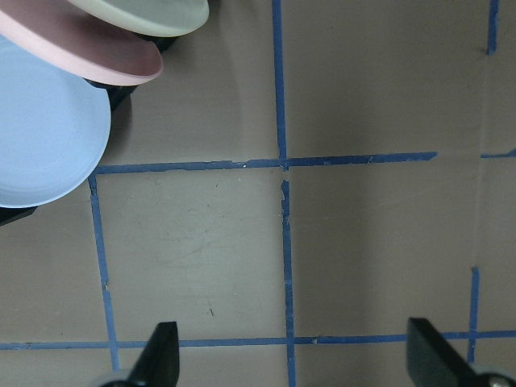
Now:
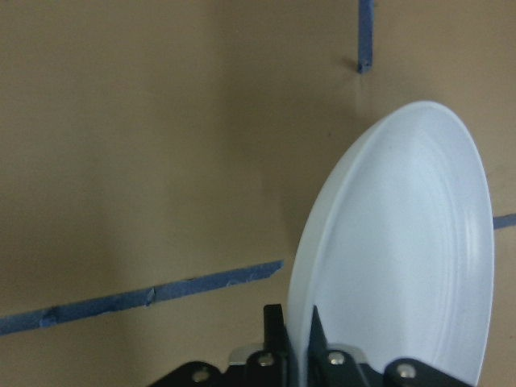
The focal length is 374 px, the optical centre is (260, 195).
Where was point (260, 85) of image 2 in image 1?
[432, 61]
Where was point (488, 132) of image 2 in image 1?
out of view
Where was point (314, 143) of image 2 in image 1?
[459, 91]
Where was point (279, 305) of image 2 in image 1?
on the gripper
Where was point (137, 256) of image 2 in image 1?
[366, 139]
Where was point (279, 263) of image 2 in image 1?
[435, 153]
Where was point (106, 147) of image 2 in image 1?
[360, 87]
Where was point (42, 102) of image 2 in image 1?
[339, 68]
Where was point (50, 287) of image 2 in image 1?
[329, 148]
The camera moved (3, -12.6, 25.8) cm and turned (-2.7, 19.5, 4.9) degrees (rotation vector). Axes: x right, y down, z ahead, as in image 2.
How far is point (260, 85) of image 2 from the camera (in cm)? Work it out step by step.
In image 1: (432, 61)
Lens distortion: small
With the camera's turn undone = (432, 61) rotated by (2.7, -19.5, -4.9) degrees = (284, 45)
Disparity in y = 45 - 85 = -40 px
Pixels from centre = 45 - 195 = -150 px
Depth = (focal length * move down - pixels from centre * move ahead) / disparity = (374 * (-12.6) - (-150) * 25.8) / (-40) = (-4712.4 - (-3870)) / (-40) = -842.4 / (-40) = 21.1 cm
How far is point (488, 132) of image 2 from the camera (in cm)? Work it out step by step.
In image 1: out of view, so can't triangulate
Depth ≈ 26.4 cm
